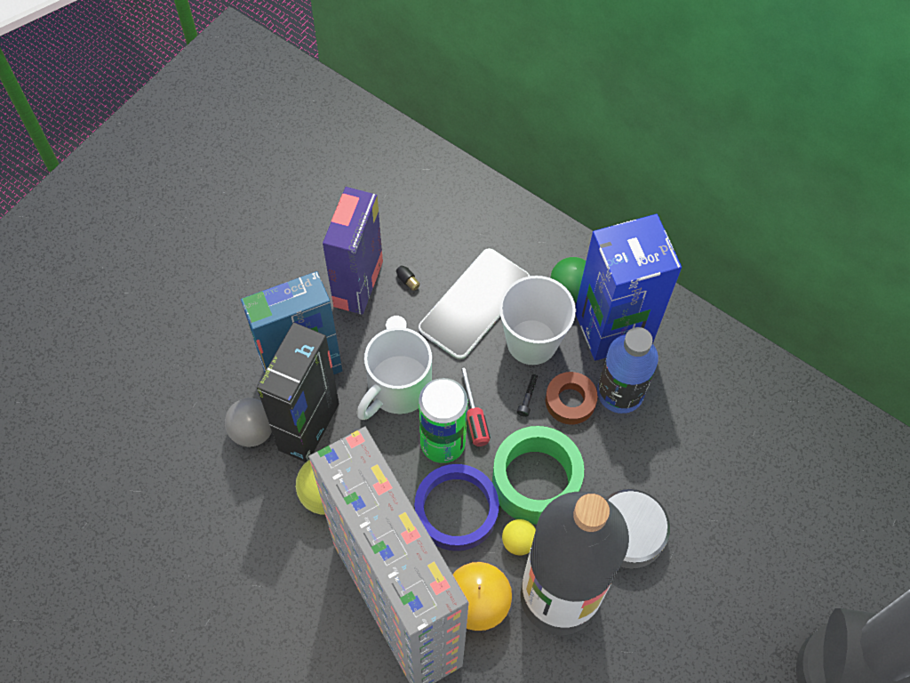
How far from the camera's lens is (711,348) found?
4.753 feet

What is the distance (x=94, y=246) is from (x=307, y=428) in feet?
1.356

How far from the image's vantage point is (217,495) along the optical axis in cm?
135.7

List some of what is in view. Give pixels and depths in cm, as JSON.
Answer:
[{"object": "plug", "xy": [407, 277], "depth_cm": 146.7}, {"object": "bottle", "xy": [627, 371], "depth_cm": 131.4}]

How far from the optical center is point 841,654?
3.794ft

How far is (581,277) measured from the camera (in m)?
1.429

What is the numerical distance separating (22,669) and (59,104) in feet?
5.572

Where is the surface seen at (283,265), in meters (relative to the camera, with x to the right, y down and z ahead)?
(-0.218, -0.097, 1.492)

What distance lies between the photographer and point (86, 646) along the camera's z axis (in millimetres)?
1280

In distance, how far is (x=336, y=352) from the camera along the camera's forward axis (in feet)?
4.515

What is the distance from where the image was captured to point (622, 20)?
1.450 meters

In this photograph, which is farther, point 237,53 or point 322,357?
point 237,53

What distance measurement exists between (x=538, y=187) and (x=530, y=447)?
62.3 cm

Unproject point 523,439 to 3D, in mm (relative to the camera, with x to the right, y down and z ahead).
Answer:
(79, 112, 1341)

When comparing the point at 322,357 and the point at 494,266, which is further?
the point at 494,266

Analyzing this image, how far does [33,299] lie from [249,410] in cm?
34.3

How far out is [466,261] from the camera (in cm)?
149.8

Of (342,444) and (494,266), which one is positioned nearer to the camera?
(342,444)
